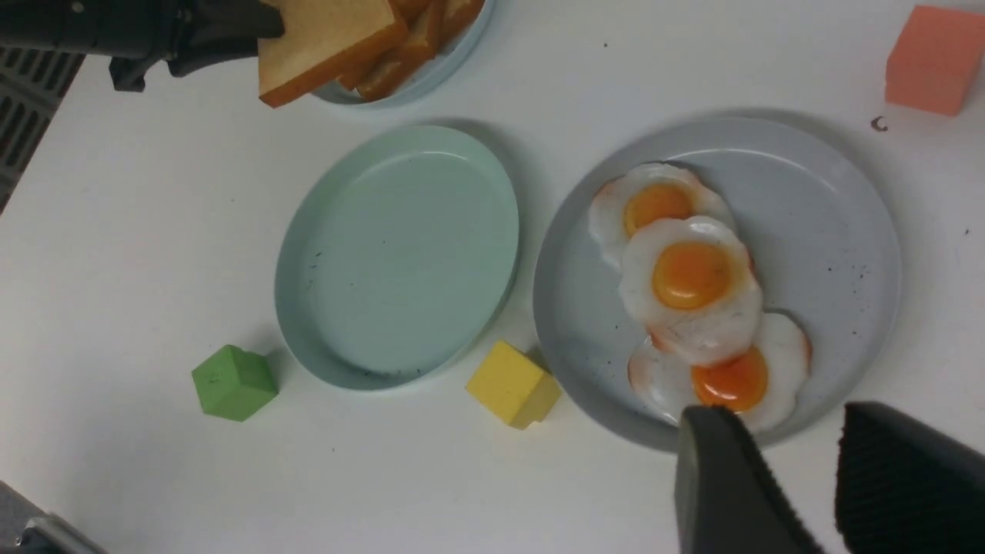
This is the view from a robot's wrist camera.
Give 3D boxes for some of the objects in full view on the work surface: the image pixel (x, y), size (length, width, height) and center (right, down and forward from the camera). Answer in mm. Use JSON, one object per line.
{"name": "yellow cube", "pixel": [519, 392], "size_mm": [37, 34, 36], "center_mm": [16, 63, 386]}
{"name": "green cube", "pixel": [233, 383], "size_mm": [40, 37, 37], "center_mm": [-170, 74, 478]}
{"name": "light green plate", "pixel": [403, 252], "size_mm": [177, 175, 17], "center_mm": [-66, -18, 473]}

